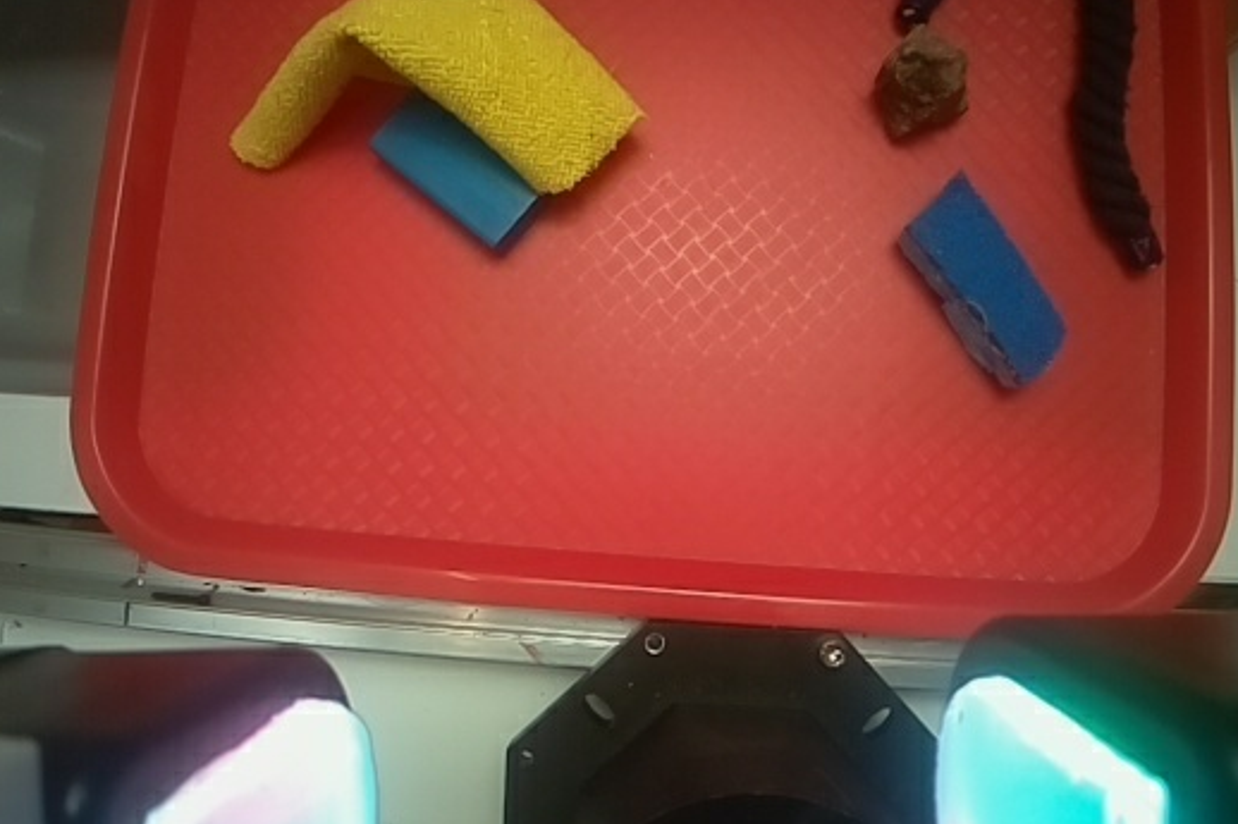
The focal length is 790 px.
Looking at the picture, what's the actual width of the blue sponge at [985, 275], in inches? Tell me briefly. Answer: Edge to edge, the blue sponge at [985, 275] spans 1.2 inches.
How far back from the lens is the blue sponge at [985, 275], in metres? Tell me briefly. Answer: The blue sponge at [985, 275] is at a depth of 0.266 metres.
